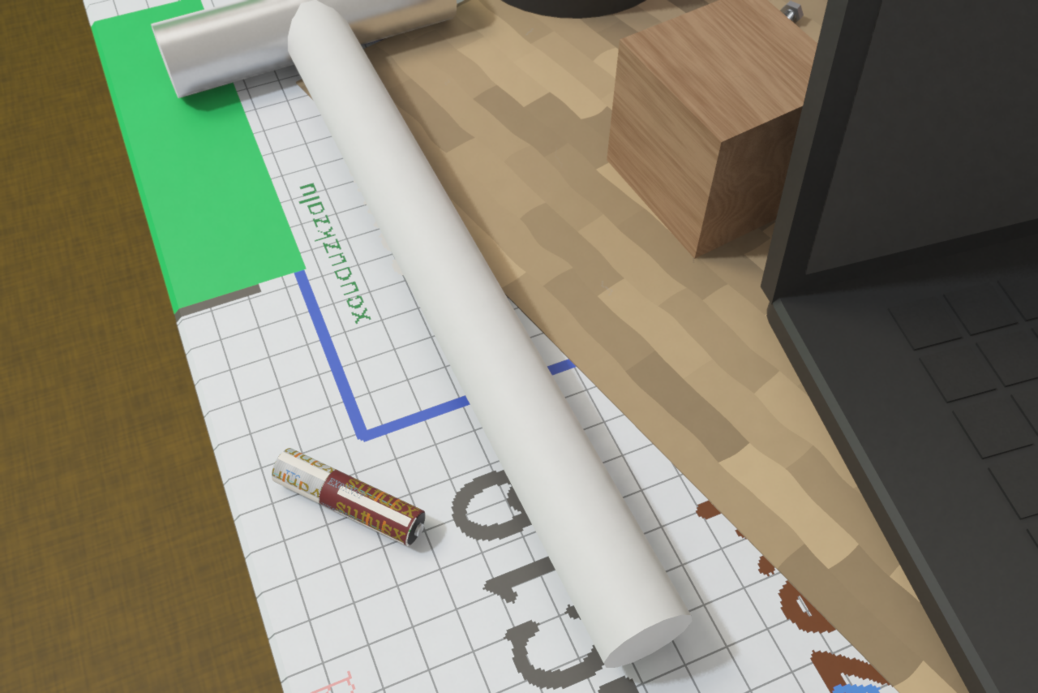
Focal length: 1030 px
range to the battery located at [349, 496] (centimetres)	27.9
range to the hammer located at [450, 294] (centimetres)	30.0
range to the block located at [710, 118] (centimetres)	30.3
range to the spot at [222, 131] (centimetres)	37.4
range to the spot at [893, 275] (centimetres)	32.1
range to the spot at [314, 226] (centimetres)	34.8
d(the battery located at [349, 496], the block located at [710, 118]) (centimetres)	15.1
further back: the spot at [628, 238] or the spot at [985, 386]	spot at [628, 238]
